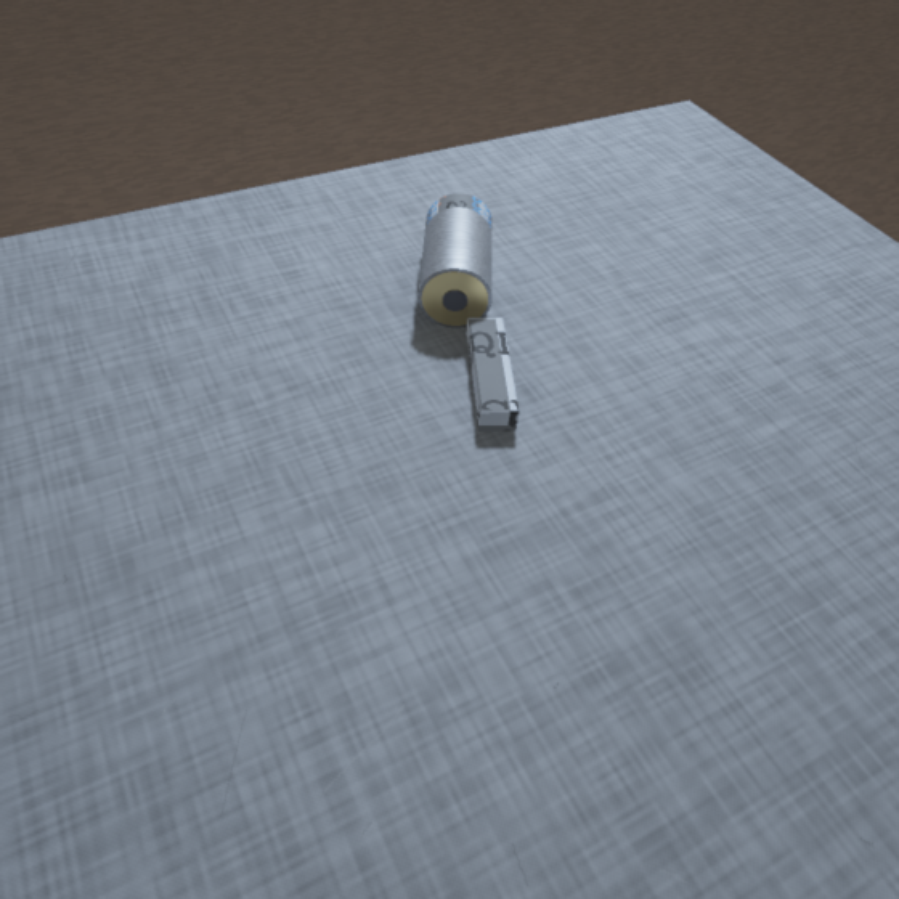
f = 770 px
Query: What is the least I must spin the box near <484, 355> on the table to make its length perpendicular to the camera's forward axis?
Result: around 86 deg
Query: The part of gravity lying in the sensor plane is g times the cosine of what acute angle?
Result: around 49 deg
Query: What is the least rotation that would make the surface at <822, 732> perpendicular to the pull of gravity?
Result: around 0 deg
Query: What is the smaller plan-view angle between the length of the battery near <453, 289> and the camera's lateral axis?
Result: around 88 deg
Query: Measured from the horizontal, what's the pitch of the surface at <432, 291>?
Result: around 89 deg
